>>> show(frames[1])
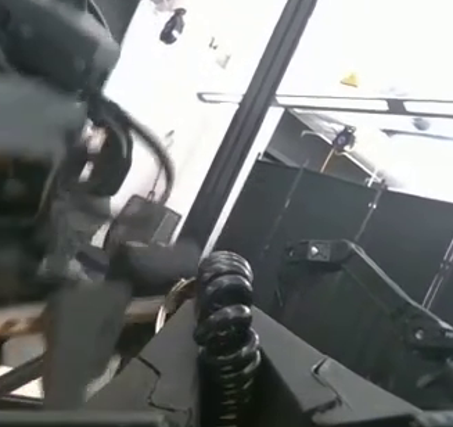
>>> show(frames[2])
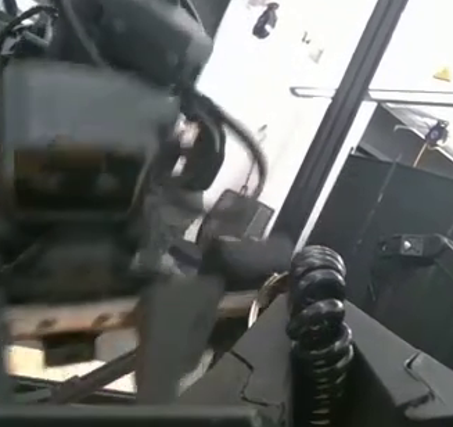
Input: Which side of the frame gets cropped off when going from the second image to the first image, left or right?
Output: left
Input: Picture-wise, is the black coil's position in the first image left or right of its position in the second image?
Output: left
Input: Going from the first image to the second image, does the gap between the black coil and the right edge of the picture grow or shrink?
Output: shrink
